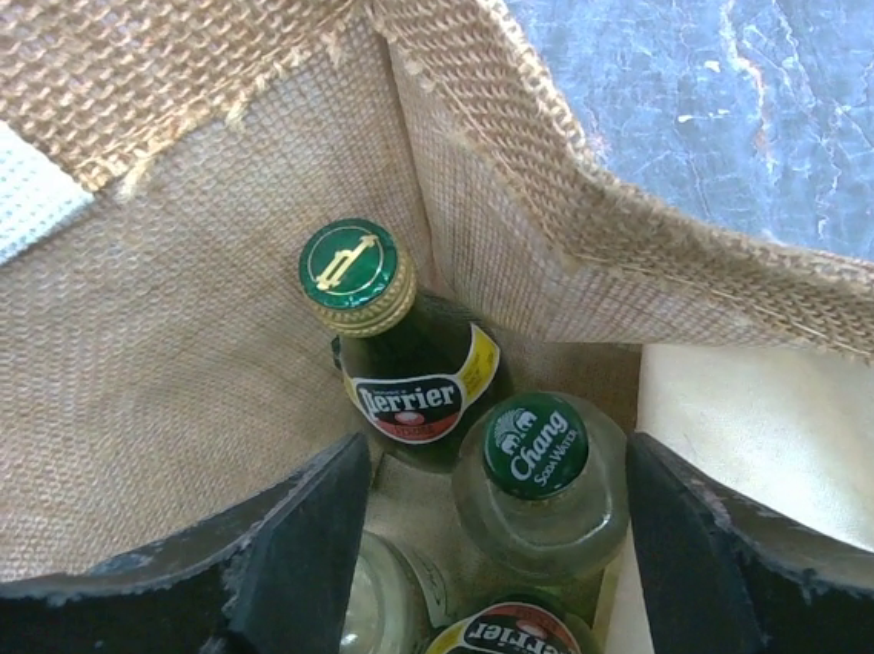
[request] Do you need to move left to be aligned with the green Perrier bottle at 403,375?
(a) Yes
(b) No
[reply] a
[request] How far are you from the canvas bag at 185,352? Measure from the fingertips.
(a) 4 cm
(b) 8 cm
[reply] b
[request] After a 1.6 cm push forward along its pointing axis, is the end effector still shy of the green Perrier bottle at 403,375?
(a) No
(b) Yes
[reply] b
